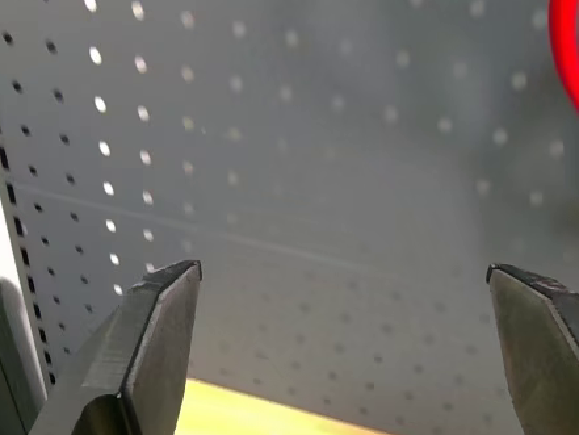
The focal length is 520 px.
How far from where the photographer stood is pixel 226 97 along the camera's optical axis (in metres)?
0.251

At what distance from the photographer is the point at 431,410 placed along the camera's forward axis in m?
0.310

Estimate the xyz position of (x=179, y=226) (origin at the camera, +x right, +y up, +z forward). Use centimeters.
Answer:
(-6.2, -0.5, 29.5)

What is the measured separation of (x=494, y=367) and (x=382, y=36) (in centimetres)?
18.7

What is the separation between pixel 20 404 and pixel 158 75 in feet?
1.847

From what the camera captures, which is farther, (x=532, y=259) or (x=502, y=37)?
(x=532, y=259)

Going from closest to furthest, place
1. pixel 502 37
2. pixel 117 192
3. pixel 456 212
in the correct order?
1. pixel 502 37
2. pixel 456 212
3. pixel 117 192

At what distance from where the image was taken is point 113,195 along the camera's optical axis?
29.7 cm

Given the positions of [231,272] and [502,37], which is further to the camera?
[231,272]

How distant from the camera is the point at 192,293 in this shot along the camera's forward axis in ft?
0.390

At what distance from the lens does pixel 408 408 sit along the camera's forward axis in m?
0.314

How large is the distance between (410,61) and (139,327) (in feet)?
0.570

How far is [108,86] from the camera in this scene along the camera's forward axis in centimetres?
26.6

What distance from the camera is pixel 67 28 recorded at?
257mm

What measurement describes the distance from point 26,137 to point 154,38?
0.102 metres

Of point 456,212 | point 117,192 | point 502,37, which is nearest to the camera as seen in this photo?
point 502,37

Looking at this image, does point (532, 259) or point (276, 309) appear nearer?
point (532, 259)

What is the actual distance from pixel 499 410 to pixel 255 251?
0.172 m

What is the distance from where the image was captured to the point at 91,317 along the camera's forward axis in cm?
35.2

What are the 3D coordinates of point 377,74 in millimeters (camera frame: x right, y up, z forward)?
(38, 62, 227)

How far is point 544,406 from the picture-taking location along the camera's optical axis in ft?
0.312

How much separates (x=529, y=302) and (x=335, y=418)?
0.257m

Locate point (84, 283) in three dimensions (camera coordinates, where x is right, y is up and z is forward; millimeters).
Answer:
(-132, -43, 338)
